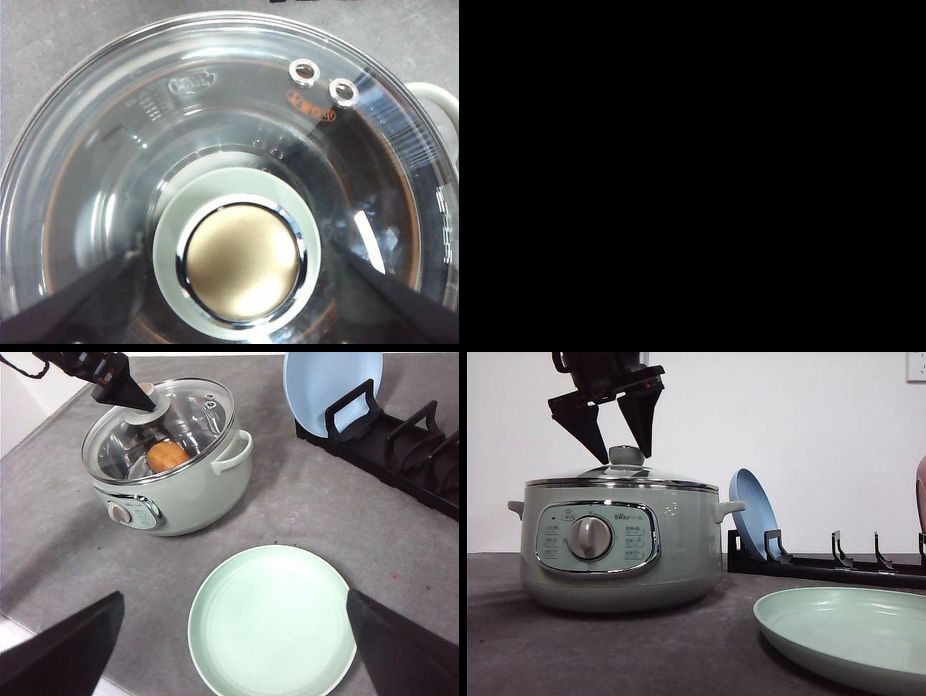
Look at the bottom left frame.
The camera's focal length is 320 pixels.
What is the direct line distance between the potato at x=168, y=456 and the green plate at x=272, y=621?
28.7 centimeters

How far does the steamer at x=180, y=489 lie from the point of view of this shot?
42.6 centimeters

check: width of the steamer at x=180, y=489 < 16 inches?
yep

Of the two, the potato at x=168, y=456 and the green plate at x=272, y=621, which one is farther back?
the potato

